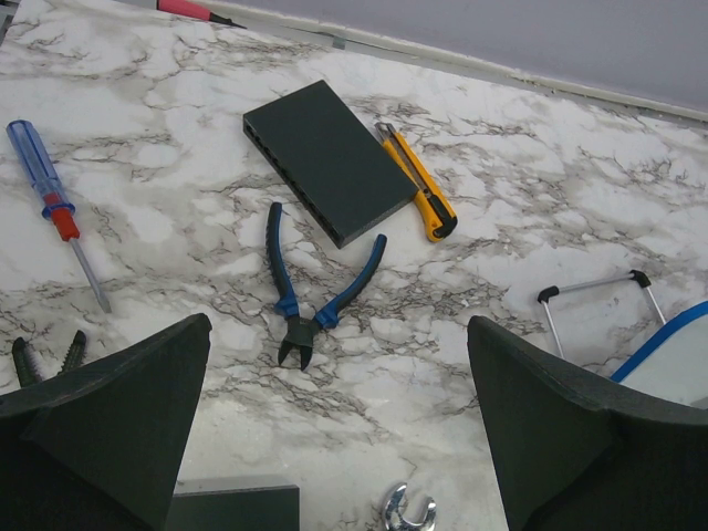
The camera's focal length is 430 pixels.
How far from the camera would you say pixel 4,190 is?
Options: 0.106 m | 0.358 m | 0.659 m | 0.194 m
0.358 m
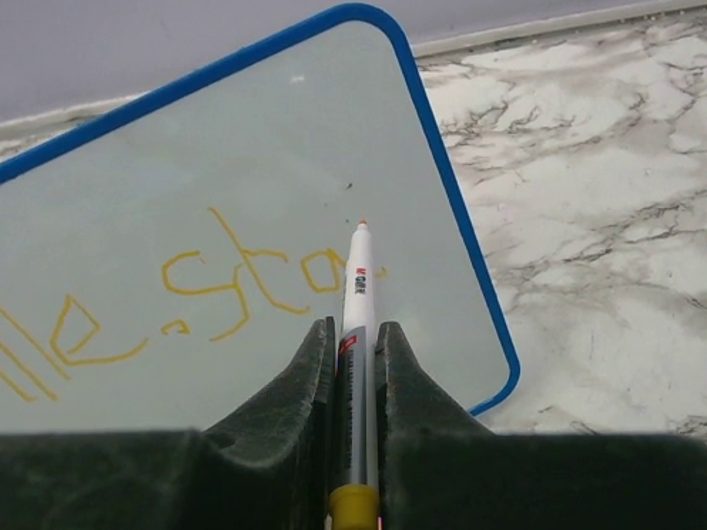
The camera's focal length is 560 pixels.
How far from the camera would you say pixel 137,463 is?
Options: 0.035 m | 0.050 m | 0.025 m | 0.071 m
0.035 m
